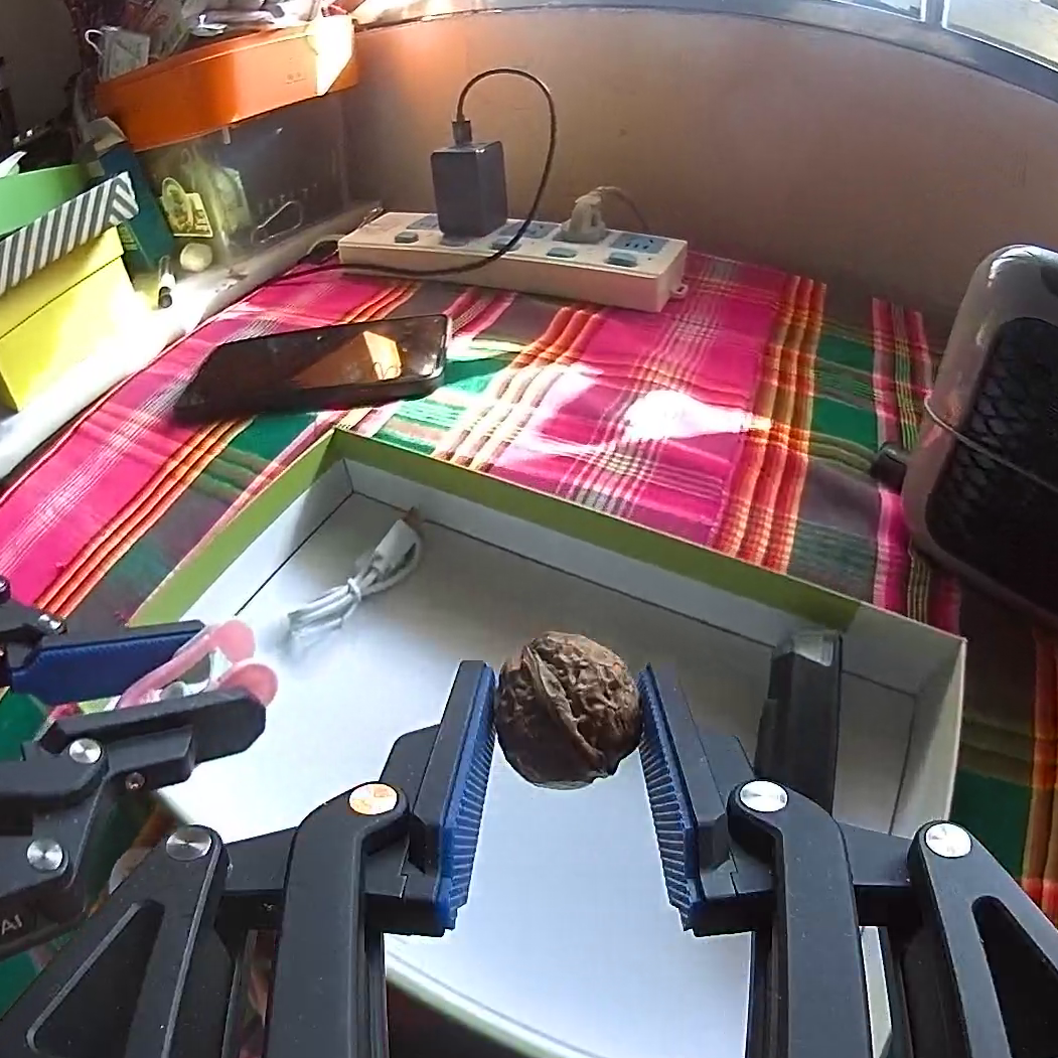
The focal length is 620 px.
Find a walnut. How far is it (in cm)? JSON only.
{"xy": [566, 696], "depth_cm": 10.7}
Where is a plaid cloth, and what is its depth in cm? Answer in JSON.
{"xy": [644, 419], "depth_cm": 28.5}
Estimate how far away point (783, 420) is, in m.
0.290
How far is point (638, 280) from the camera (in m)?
0.352
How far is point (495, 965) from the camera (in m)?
0.132
